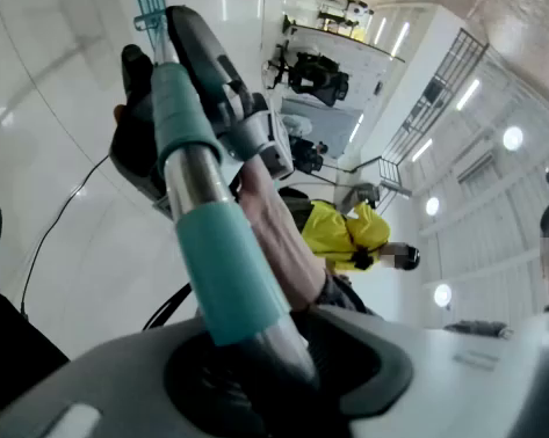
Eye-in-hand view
* **depth margin the spot at pixel (441, 203) over the spot at pixel (265, 72):** 2.17 m
* **the spot at pixel (399, 227) depth:** 4.27 m
* **estimated depth of the spot at pixel (271, 93):** 2.39 m
